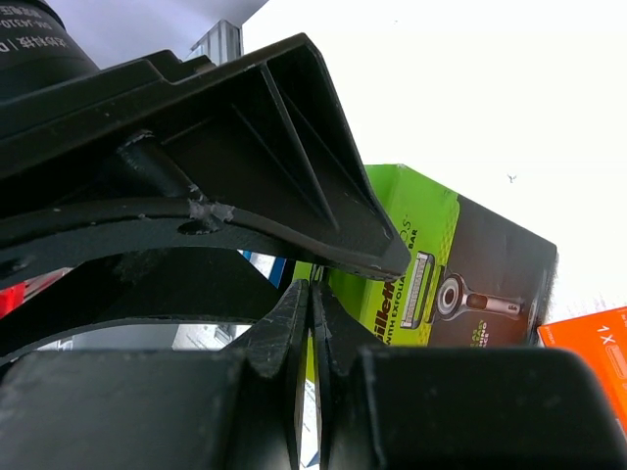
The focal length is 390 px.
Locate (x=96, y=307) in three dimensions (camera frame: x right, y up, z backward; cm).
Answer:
(-8.2, -2.8, -14.5)

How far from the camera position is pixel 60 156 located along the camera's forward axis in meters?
0.061

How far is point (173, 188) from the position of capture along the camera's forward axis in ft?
0.252

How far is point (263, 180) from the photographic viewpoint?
0.102 meters

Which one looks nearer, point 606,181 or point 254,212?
point 254,212

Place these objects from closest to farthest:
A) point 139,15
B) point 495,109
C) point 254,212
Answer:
point 254,212, point 495,109, point 139,15

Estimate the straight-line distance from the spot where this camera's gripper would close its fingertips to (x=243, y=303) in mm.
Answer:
44

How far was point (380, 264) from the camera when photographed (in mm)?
121

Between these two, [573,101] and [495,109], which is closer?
[573,101]

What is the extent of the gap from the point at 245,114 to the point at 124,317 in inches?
3.80

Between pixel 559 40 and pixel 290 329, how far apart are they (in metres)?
0.334

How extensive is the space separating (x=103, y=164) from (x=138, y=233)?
15 mm

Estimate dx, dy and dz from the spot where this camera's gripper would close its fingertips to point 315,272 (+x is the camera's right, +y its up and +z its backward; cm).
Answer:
(0.5, 0.3, -0.9)

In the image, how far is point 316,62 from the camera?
0.110 metres

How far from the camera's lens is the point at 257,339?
0.285 ft

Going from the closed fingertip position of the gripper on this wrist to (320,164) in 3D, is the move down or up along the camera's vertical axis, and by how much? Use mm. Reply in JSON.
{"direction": "up", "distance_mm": 40}

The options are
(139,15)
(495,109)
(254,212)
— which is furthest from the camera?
(139,15)

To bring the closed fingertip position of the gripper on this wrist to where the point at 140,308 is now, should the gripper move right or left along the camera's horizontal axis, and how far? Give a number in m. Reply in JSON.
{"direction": "left", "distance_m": 0.066}

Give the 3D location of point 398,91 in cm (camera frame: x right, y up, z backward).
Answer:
(8.7, 14.3, -38.6)

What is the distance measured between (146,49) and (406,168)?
0.688 m

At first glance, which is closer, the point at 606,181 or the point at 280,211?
the point at 280,211

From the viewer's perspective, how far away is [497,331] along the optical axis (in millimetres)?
222

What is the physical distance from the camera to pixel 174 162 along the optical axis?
0.276 feet

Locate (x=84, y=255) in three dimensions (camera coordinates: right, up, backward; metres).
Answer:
(-0.042, -0.004, -0.071)

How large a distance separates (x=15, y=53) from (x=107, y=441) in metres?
0.108

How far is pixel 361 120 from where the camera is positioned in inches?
16.10

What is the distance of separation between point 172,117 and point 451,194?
13.3cm
